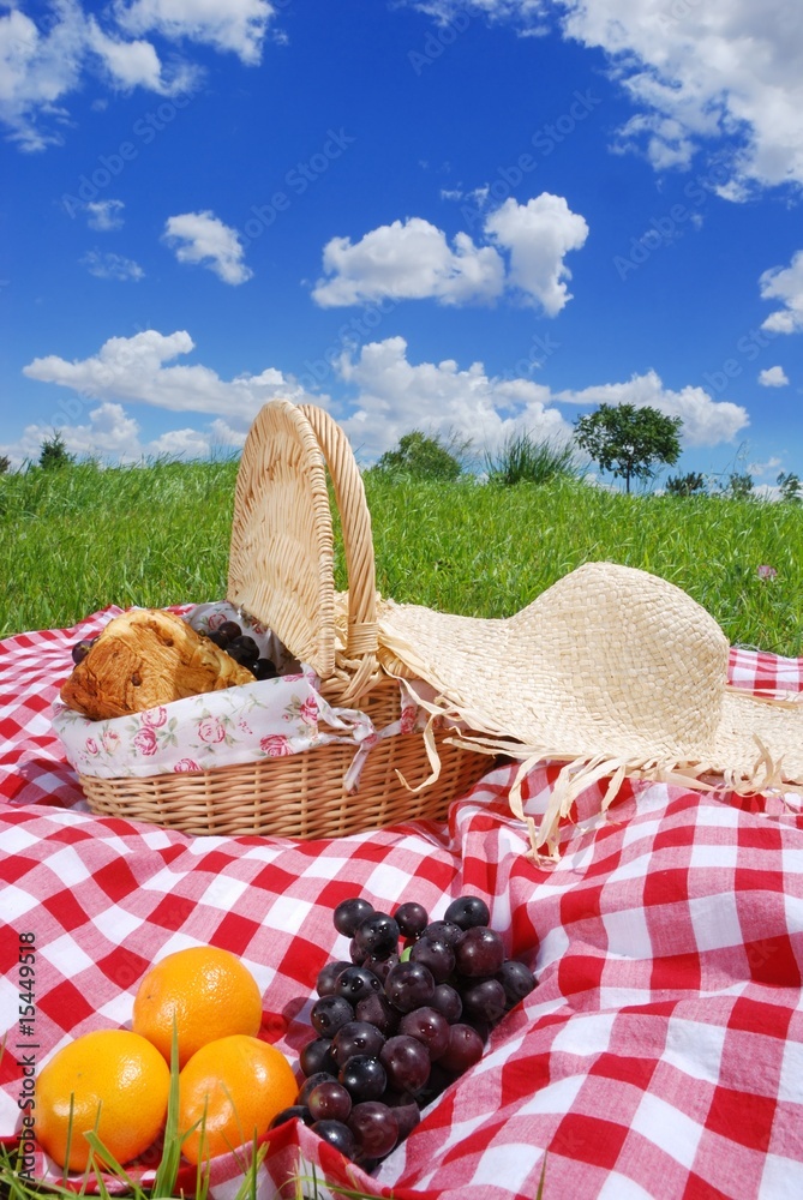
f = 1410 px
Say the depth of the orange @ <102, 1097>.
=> 79 cm.
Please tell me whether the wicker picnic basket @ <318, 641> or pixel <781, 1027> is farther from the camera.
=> The wicker picnic basket @ <318, 641>.
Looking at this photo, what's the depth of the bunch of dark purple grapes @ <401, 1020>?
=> 84 cm.
